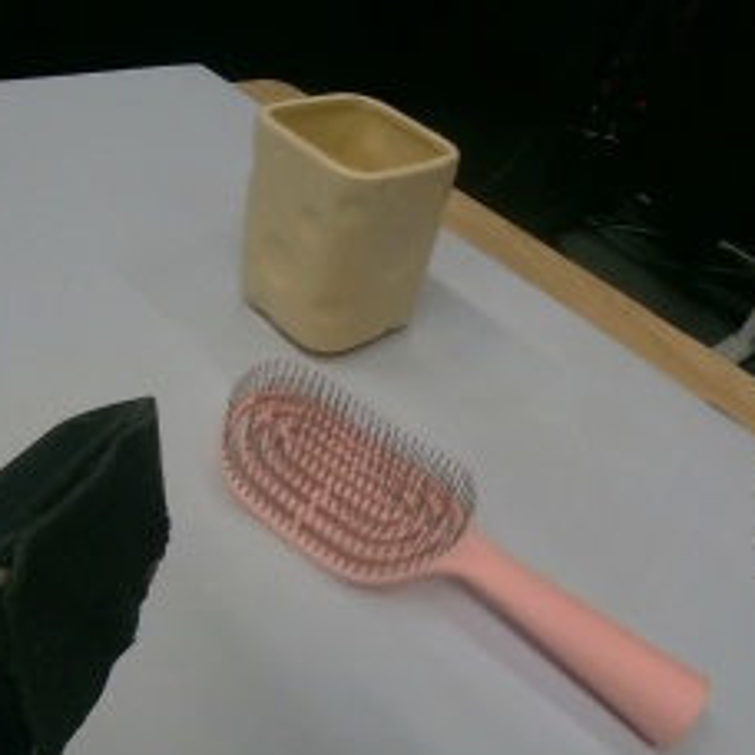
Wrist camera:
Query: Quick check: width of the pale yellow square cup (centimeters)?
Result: 9.8 cm
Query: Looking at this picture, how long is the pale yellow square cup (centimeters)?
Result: 13.8 cm
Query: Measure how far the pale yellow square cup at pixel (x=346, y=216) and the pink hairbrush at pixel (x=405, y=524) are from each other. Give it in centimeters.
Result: 14.3 cm
